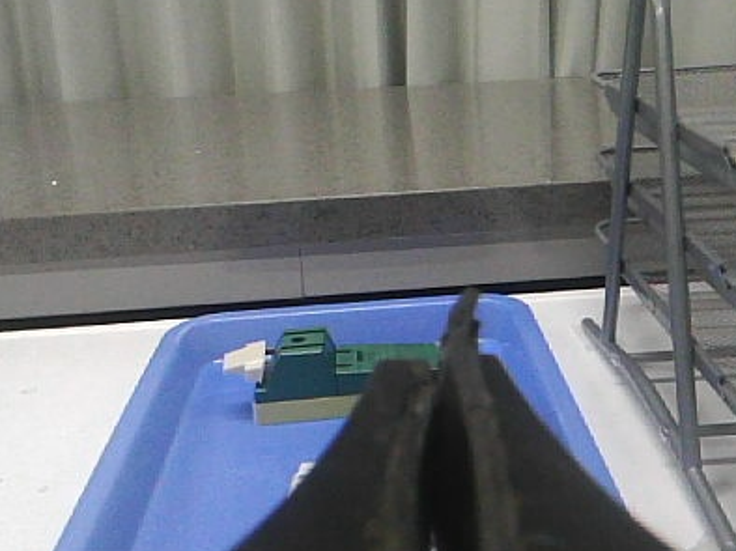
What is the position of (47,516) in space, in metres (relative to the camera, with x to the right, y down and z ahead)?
(-0.163, 0.123, 0.501)

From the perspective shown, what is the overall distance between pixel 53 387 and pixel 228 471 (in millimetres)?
180

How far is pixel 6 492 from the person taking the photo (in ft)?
1.716

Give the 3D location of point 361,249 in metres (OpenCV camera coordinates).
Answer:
(-0.005, -0.020, 0.717)

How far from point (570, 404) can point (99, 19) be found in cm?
85.0

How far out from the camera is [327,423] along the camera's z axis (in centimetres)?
55.8

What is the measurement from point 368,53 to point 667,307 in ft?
2.302

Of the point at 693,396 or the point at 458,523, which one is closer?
the point at 458,523

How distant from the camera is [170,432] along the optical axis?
55.5 cm

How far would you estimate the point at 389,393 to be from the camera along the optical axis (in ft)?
0.335

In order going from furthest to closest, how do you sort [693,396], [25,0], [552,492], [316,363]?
[25,0] → [316,363] → [693,396] → [552,492]

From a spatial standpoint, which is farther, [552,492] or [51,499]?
[51,499]

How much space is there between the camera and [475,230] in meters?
0.713

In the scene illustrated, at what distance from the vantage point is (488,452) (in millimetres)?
88

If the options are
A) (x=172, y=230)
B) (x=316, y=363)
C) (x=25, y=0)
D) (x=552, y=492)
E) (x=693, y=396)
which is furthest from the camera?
(x=25, y=0)

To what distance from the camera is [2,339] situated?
2.340ft

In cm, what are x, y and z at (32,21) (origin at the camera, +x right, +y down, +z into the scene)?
(-40.6, -31.0, 114.0)

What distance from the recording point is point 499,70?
43.95 inches

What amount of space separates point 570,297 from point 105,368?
0.346 m

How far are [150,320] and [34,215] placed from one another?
115 mm

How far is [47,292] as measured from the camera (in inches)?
28.56

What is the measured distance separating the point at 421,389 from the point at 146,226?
0.629 metres

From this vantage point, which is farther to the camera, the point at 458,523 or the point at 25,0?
the point at 25,0
